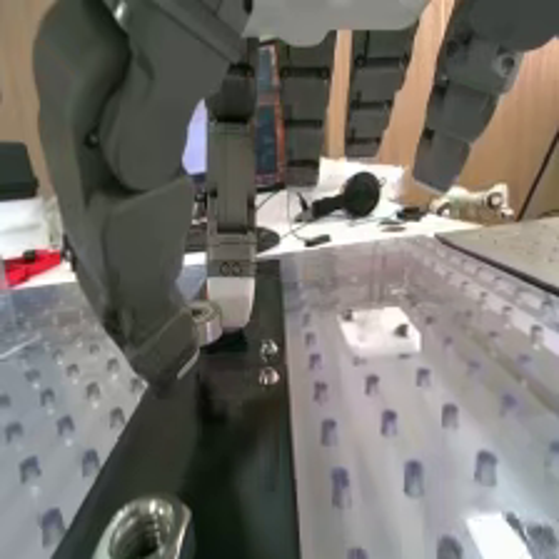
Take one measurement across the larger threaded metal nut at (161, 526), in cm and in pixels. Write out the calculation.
Physical size ≈ 1.9 cm
Opposite edges: (108, 526), (193, 526)
Size in the image = 193 - 108 = 85 px
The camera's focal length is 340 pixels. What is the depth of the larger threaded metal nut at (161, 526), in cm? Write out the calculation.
Depth = focal length * physical size / size in the image = 340 * 1.9 / 85 = 7.6 cm
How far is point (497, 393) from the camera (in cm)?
14.4
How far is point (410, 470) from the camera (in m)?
0.114
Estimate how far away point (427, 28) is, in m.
2.321
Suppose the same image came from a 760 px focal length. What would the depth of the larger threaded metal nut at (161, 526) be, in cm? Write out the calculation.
Depth = focal length * physical size / size in the image = 760 * 1.9 / 85 = 17.0 cm
